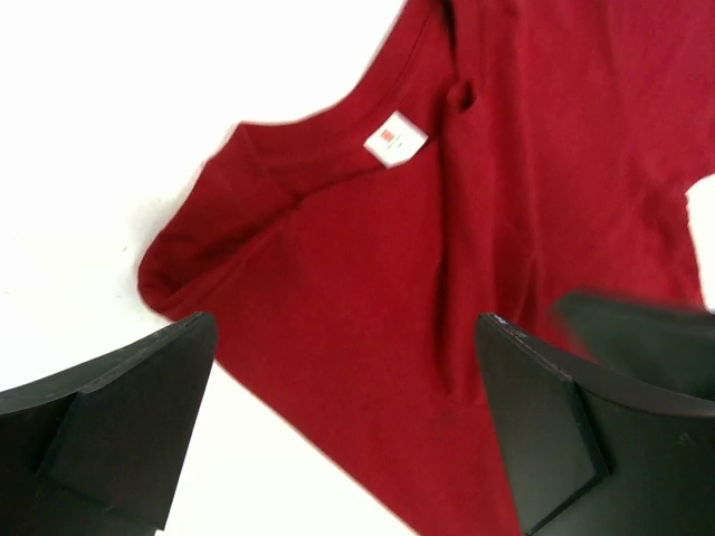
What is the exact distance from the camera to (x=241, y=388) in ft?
0.740

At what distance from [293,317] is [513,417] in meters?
0.139

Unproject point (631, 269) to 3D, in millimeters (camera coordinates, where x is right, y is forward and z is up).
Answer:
(232, 364, -1)

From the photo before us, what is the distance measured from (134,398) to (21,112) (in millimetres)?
148

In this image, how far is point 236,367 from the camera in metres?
0.220

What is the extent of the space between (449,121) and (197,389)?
0.646ft

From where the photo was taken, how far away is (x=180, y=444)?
122mm

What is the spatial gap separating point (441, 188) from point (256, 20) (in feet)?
0.436

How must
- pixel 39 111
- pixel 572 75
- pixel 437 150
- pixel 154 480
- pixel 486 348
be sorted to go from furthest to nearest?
pixel 572 75, pixel 437 150, pixel 39 111, pixel 486 348, pixel 154 480

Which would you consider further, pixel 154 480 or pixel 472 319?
pixel 472 319

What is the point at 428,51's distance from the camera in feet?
0.811

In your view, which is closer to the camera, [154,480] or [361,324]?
[154,480]

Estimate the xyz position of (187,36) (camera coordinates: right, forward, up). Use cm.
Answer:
(-7.9, 19.9, 10.7)

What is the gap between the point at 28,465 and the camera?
2.59 inches

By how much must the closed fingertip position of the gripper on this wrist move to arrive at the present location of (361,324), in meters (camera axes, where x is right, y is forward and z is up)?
(0.008, 0.100, -0.016)

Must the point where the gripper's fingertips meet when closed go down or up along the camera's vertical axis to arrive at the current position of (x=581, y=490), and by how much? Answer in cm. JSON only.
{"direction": "down", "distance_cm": 2.5}

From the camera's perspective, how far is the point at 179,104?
0.200m

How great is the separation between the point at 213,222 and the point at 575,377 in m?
0.169

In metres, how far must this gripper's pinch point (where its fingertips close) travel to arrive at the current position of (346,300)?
0.094

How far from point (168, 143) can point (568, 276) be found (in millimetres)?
288

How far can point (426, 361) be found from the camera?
27.2cm

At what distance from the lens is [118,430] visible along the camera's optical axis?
0.091 m

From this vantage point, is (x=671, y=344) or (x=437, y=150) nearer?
(x=671, y=344)

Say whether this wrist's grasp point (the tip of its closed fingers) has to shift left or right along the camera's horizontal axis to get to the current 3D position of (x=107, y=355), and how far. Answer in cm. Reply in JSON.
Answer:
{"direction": "left", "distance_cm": 5.3}

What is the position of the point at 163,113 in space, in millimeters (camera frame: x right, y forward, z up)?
(-89, 198, 71)

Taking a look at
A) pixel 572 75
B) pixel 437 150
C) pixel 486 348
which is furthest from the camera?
pixel 572 75

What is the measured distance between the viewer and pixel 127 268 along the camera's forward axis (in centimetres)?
19.7
